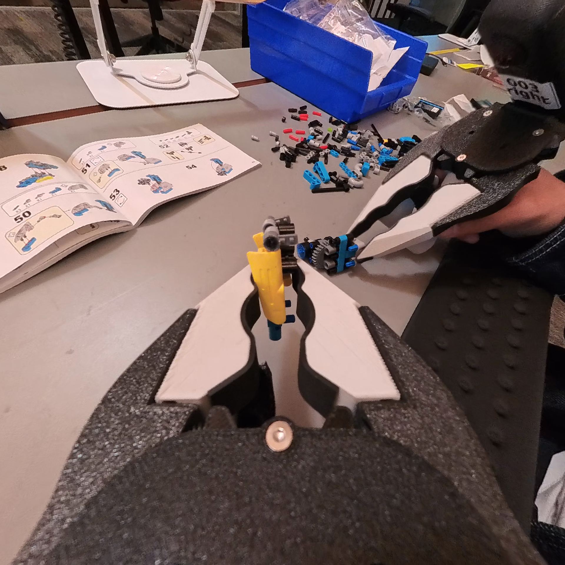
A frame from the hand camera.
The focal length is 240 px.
- Distance of the black studded mat @ (476,352) from the lens? Roughly is fine. Don't use digits.
- Seven inches.
- How far is pixel (560,285) from me, looking through this camera? Roughly is fine. Don't use digits.
- Nine inches.
- how far between the black studded mat @ (476,352) and the grey counter @ (122,306)
Roughly is fine. Don't use digits.
- Eleven inches.
- Let me know how far beyond the grey counter @ (122,306) the blue bin @ (321,64) sits along the viewing direction. Roughly is fine. Don't use digits.
- Eight inches.
